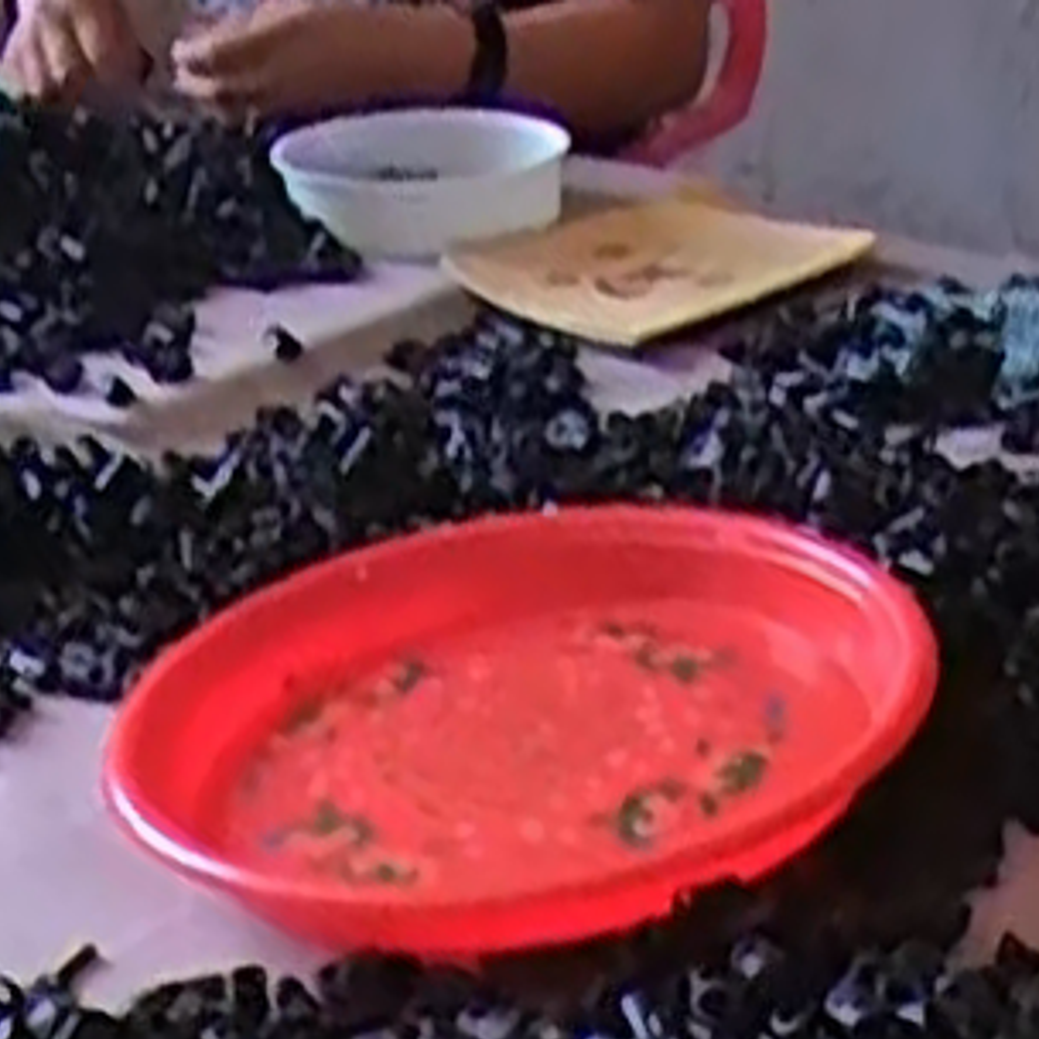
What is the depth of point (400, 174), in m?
1.159
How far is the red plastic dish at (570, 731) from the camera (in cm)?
67.0
